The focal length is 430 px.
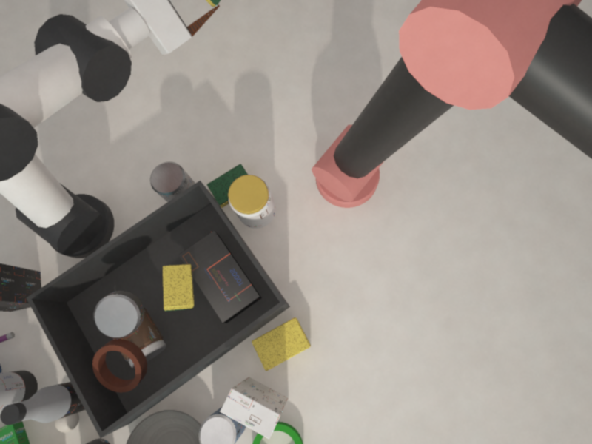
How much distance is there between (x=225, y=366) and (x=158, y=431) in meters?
0.177

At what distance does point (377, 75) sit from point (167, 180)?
55.3 centimetres

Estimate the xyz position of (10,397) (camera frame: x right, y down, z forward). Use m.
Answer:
(-0.545, 0.334, 0.817)

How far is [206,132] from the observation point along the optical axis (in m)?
1.018

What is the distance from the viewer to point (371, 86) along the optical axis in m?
1.023

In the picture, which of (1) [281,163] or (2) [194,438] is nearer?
(2) [194,438]

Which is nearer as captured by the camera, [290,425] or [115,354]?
[290,425]

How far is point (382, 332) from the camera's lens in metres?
0.884

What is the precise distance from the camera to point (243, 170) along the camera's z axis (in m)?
0.961

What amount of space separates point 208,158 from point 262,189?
0.227 meters

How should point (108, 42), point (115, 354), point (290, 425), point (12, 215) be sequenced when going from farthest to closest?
point (12, 215)
point (115, 354)
point (290, 425)
point (108, 42)

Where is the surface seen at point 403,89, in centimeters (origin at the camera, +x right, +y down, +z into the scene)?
(12.0, -14.7, 47.5)

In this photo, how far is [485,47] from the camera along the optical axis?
324mm

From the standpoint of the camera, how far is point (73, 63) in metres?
0.715

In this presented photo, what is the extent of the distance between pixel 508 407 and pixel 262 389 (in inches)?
19.01

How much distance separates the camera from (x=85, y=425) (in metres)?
0.872

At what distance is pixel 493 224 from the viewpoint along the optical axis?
92.6 centimetres
